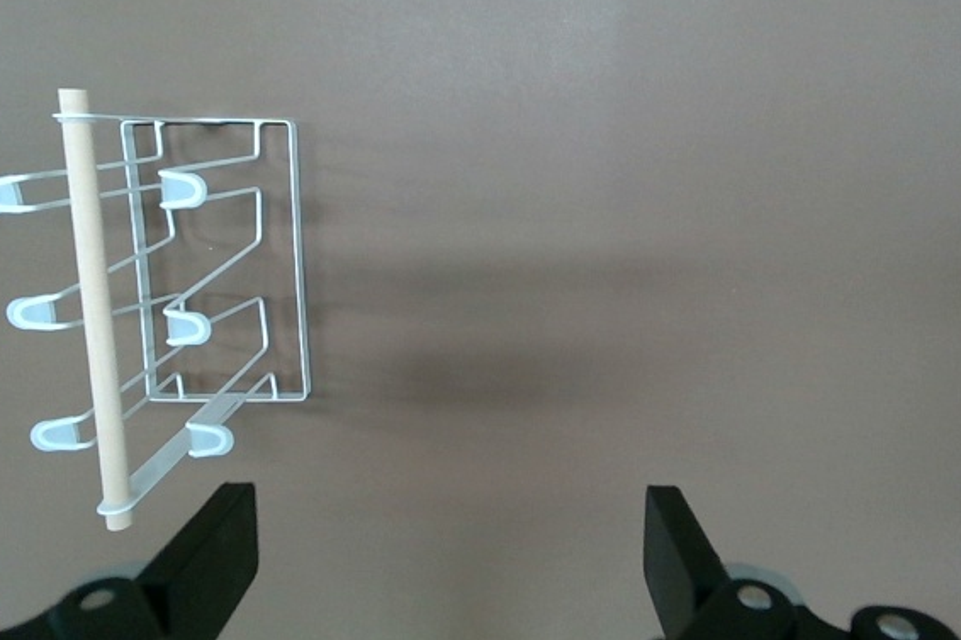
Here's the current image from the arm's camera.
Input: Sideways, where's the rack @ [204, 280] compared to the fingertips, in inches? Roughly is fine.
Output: Left 8 inches
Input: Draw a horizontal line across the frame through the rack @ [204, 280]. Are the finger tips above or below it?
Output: Below
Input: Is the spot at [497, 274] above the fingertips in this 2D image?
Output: Yes
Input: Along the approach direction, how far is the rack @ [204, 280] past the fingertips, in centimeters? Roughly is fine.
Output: 33 centimeters
